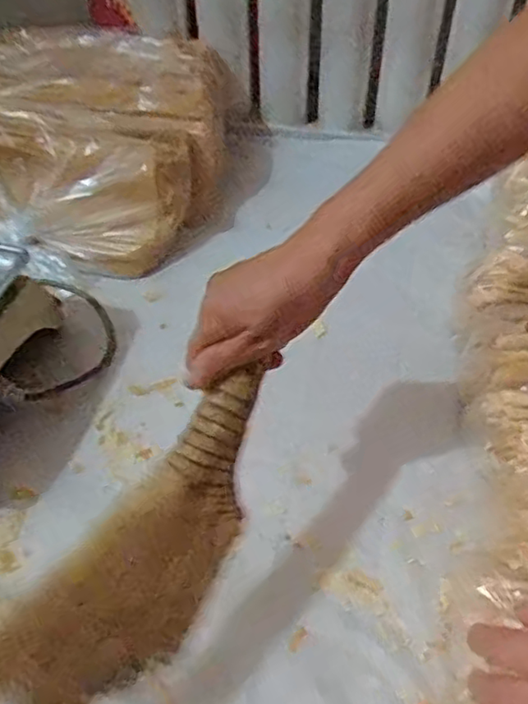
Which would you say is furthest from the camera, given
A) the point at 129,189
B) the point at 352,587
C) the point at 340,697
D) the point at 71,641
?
the point at 129,189

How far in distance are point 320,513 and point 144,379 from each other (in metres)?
0.229

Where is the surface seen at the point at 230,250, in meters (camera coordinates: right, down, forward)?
(-0.039, -0.123, 0.760)

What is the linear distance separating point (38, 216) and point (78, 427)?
0.841ft

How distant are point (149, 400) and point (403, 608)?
30.1 centimetres

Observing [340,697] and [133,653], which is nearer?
[133,653]

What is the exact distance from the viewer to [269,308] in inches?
15.11

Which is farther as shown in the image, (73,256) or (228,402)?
(73,256)

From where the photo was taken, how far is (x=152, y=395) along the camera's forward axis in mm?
617

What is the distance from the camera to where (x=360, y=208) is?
14.85 inches

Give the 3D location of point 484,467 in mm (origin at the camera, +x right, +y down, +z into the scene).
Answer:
(197, 104, 541)

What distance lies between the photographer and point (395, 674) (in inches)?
17.78

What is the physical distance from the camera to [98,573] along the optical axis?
14.56 inches

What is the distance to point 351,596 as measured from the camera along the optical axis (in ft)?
1.605

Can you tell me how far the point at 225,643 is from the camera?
0.464 meters

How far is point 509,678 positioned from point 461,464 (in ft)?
0.749

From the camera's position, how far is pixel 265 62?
85.5cm

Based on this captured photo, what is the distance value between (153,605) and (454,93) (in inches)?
14.13

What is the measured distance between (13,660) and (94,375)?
31.3cm

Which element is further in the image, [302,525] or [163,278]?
[163,278]

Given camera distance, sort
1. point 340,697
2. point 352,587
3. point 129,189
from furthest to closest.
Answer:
1. point 129,189
2. point 352,587
3. point 340,697

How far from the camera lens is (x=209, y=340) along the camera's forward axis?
1.309ft

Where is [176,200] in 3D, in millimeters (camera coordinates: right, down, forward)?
(-98, -173, 720)
